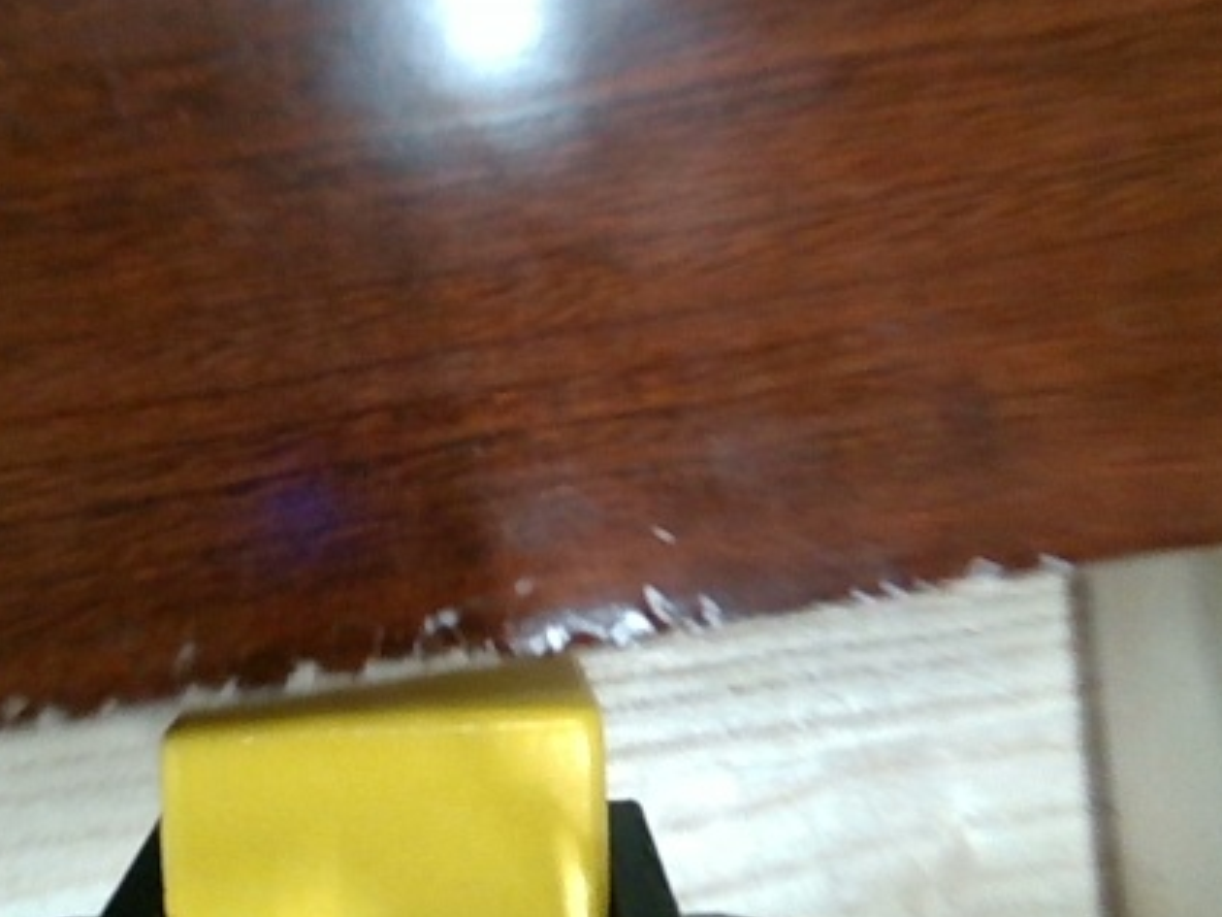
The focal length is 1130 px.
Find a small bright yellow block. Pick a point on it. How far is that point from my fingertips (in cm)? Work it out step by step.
Where the fingertips would meet: at (404, 854), depth ≈ 16.4 cm
Small bright yellow block: at (385, 854), depth ≈ 12.4 cm
Ahead = object depth - fingertip depth = 12.4 - 16.4 = -4.0 cm
Right of the fingertips ≈ 0.1 cm
Down from the fingertips ≈ -1.5 cm
Total distance = √(ahead² + right² + down²) = √((-4.0)² + 0.1² + (-1.5)²) = 4.3 cm
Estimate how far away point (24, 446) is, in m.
0.109
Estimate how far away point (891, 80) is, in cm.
11.6
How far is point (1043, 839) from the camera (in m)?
0.210
